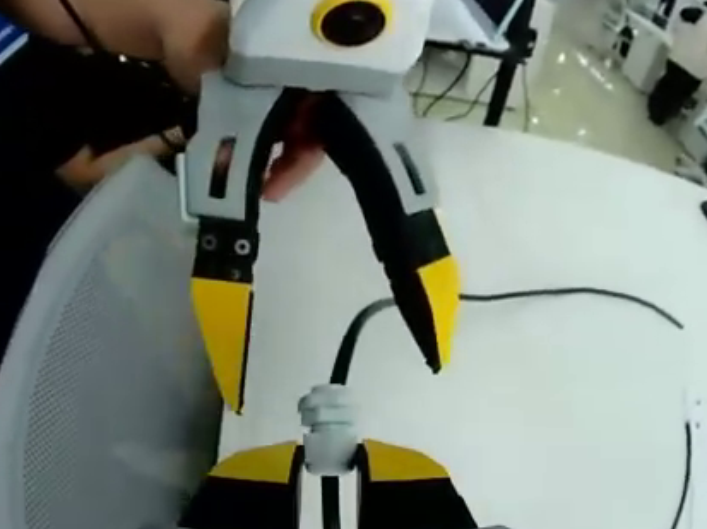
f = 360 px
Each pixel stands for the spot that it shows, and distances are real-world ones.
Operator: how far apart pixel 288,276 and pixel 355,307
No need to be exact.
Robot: 0.08 m
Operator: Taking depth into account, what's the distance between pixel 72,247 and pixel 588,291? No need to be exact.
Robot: 0.54 m
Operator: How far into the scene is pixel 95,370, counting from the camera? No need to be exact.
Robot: 0.22 m
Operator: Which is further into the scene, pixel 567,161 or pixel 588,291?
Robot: Pixel 567,161
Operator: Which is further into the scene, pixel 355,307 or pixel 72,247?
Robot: Pixel 355,307
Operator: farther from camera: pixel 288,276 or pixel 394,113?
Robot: Pixel 288,276
